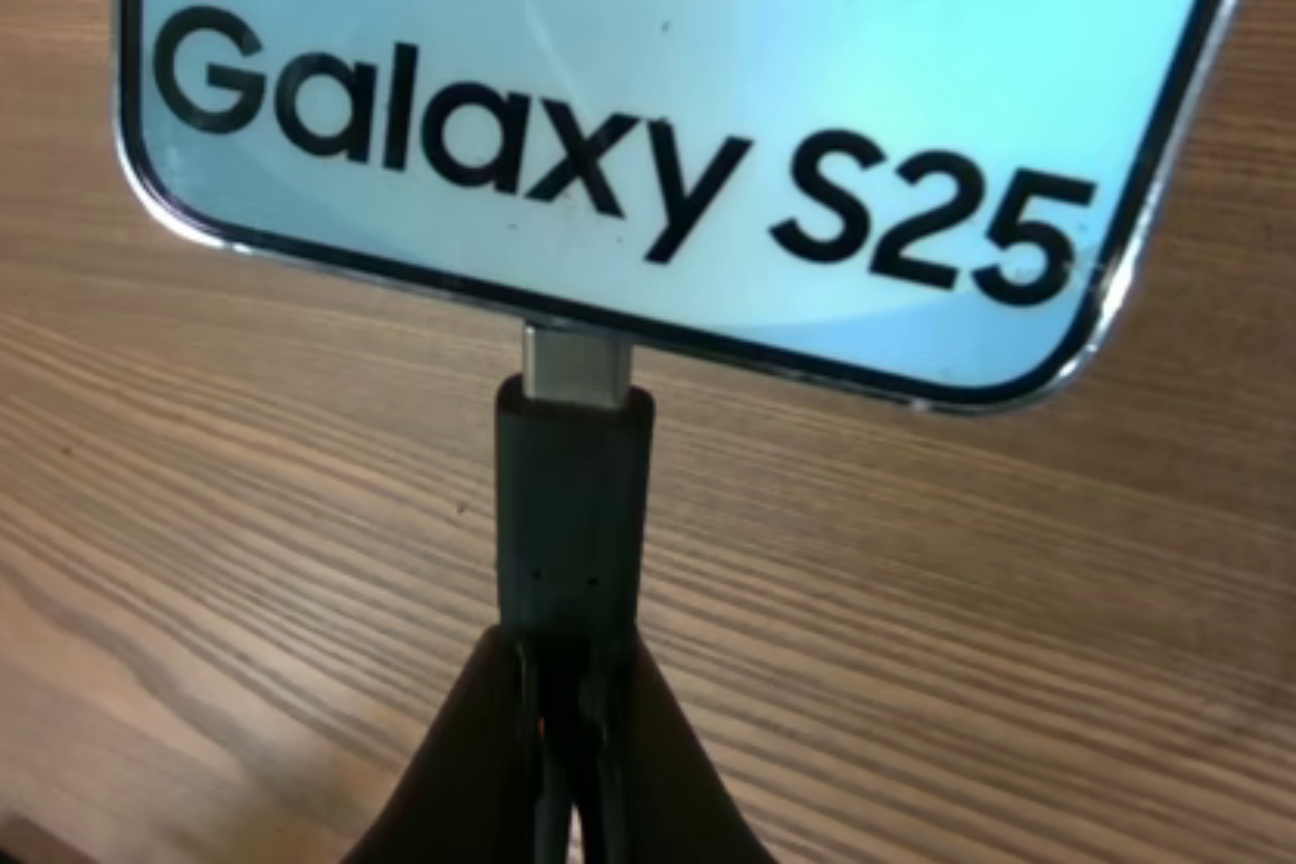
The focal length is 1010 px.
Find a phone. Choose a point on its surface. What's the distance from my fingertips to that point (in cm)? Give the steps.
Where the fingertips would meet: pixel (563, 671), depth ≈ 9.5 cm
Phone: pixel (675, 45), depth ≈ 6.3 cm
Forward = object depth - fingertip depth = 6.3 - 9.5 = -3.2 cm
Right of the fingertips ≈ 0.7 cm
Down from the fingertips ≈ -5.1 cm
Total distance = sqrt(forward^2 + right^2 + down^2) = sqrt((-3.2)^2 + 0.7^2 + (-5.1)^2) = 6.1 cm
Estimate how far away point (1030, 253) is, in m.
0.061
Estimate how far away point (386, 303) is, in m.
0.362
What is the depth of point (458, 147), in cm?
6.7
